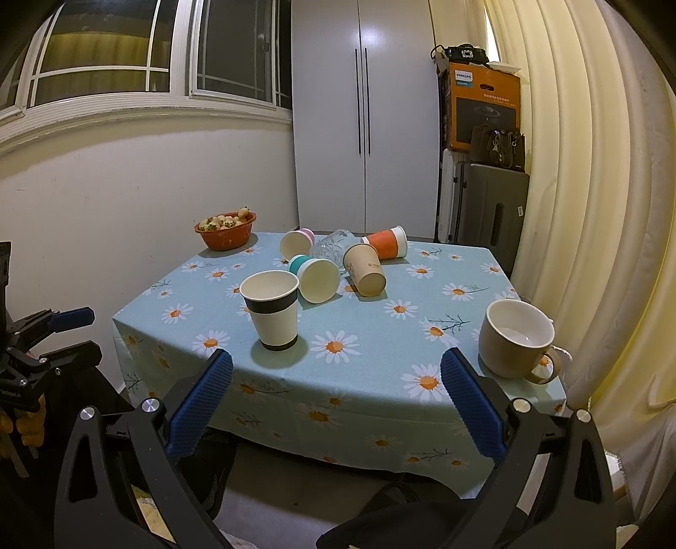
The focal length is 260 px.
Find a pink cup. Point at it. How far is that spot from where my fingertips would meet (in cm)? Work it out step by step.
Where the fingertips would meet: at (337, 352), depth ≈ 12.9 cm
Pink cup: at (297, 242), depth ≈ 55.9 cm
Ahead = object depth - fingertip depth = 55.9 - 12.9 = 43.0 cm
Right of the fingertips ≈ -8.3 cm
Down from the fingertips ≈ -12.0 cm
Total distance = √(ahead² + right² + down²) = √(43.0² + (-8.3)² + (-12.0)²) = 45.4 cm
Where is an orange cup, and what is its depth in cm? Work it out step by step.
Pixel: (387, 242)
Edges: (384, 230), (392, 259)
Apparent size = √((392 - 384)² + (259 - 230)²) = 30 px
Actual size ≈ 6.4 cm
Distance = focal length × actual size / apparent size = 260 × 6.4 / 30 = 55.5 cm
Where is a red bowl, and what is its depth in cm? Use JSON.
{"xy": [226, 230], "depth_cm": 61.6}
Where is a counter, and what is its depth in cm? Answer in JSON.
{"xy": [380, 359], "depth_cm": 31.6}
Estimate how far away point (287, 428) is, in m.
0.352
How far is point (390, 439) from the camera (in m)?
0.297
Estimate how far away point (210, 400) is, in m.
0.086
